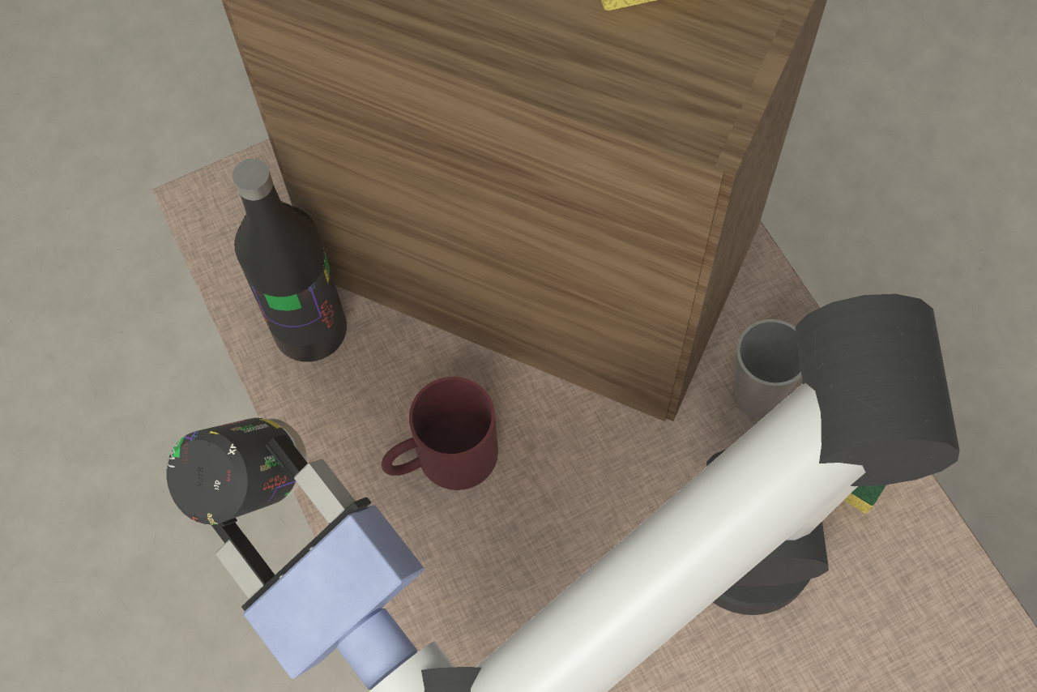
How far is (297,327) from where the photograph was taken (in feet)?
4.176

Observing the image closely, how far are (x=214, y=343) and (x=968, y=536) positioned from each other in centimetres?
136.0

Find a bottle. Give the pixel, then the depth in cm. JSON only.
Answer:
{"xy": [287, 268], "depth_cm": 117.3}

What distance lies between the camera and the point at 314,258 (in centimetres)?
119.0

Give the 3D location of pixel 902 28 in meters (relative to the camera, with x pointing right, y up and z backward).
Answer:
(0.711, 0.588, -2.467)

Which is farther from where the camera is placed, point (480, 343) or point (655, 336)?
point (480, 343)

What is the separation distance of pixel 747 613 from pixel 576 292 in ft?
1.133

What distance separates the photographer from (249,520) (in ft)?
6.905

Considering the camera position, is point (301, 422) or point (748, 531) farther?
point (301, 422)

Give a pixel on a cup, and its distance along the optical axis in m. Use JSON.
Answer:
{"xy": [766, 362], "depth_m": 1.306}

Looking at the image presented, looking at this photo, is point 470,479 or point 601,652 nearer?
point 601,652

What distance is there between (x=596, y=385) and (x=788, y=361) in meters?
0.187

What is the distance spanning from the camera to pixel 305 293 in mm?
1220

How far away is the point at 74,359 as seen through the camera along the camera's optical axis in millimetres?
2223

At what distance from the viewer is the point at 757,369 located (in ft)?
4.336

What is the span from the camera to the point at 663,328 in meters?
1.134

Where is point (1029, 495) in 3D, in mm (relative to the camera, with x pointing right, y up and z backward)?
(806, -236, -2099)

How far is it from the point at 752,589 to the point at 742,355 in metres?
0.221

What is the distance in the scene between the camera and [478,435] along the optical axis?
1309 millimetres
